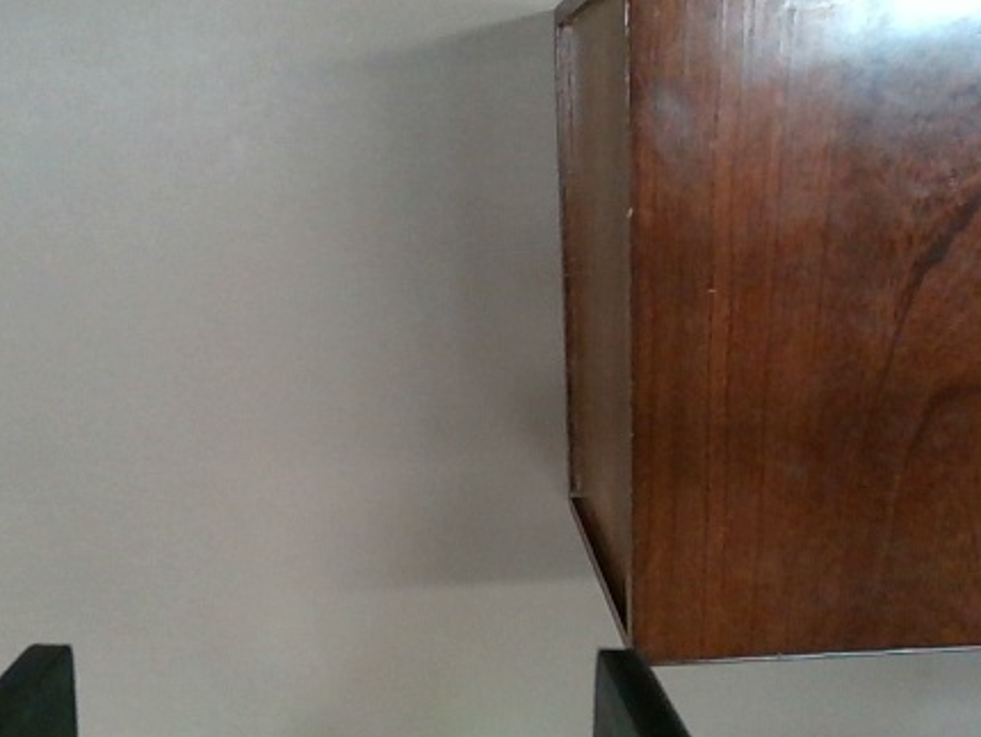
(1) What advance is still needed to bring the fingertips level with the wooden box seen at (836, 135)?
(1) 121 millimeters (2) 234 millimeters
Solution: (2)
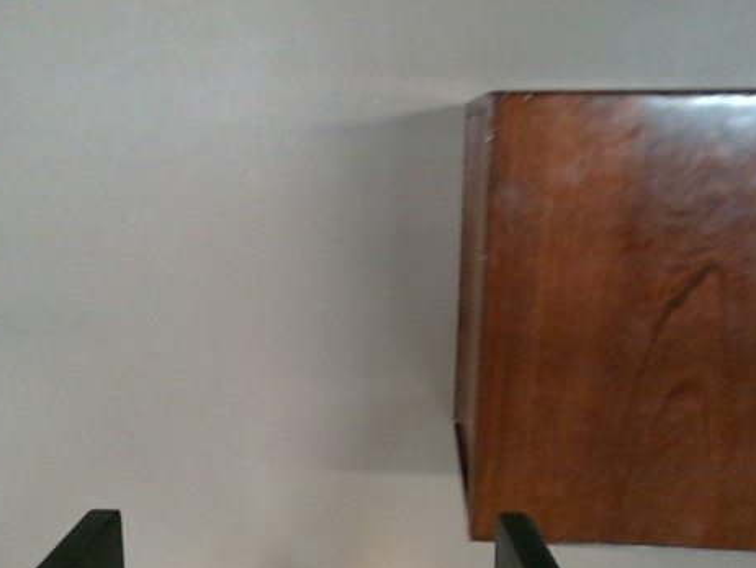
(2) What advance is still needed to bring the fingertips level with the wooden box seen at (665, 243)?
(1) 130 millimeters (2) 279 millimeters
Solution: (2)
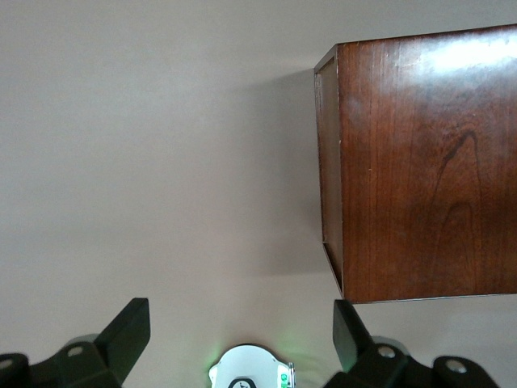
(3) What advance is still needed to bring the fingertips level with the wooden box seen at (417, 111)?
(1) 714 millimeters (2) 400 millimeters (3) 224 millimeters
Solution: (3)
